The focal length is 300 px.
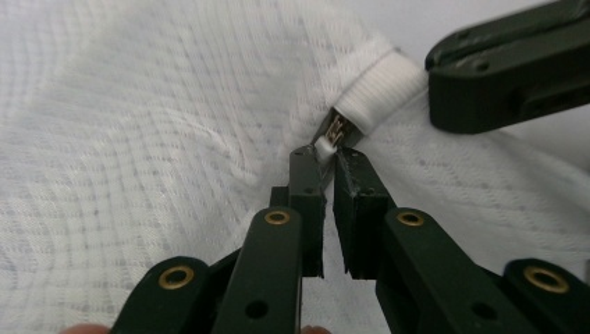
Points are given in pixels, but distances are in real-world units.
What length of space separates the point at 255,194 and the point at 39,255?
0.081 m

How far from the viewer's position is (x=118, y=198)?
12.4 cm

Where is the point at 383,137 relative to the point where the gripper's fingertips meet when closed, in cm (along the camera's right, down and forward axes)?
(1.9, -1.2, -1.4)

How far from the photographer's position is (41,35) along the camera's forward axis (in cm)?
16.1

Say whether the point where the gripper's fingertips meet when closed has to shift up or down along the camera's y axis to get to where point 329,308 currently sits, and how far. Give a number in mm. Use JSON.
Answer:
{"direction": "down", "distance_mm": 48}

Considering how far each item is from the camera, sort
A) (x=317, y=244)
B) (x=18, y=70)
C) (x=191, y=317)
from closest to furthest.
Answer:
(x=191, y=317) < (x=317, y=244) < (x=18, y=70)

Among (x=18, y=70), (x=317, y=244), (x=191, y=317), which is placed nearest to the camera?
(x=191, y=317)

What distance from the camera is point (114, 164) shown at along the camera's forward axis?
13.1 centimetres

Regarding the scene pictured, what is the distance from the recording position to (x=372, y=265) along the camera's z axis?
0.237 feet

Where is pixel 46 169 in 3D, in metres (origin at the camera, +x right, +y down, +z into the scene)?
(-0.104, 0.001, 0.125)

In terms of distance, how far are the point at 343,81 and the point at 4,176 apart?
0.138 metres

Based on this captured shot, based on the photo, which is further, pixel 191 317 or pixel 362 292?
pixel 362 292

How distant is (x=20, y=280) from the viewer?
10.5 centimetres

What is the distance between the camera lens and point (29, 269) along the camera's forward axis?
0.349ft

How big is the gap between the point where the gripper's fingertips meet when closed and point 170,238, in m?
0.064

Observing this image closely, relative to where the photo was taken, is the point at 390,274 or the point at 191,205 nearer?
the point at 390,274

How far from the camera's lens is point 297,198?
7.4cm

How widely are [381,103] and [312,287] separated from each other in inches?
2.68

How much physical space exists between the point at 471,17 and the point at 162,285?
0.286 meters

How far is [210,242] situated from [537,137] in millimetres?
197

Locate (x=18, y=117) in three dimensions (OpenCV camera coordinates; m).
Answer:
(-0.124, -0.022, 0.135)

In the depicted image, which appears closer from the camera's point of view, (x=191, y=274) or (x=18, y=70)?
(x=191, y=274)

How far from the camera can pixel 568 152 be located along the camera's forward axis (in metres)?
0.178

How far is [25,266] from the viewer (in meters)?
0.107

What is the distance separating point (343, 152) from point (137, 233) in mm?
86

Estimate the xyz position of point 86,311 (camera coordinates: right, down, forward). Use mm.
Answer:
(-72, 49, 103)

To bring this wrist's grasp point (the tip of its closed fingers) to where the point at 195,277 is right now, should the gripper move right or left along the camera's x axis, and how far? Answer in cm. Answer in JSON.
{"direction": "left", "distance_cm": 2.8}
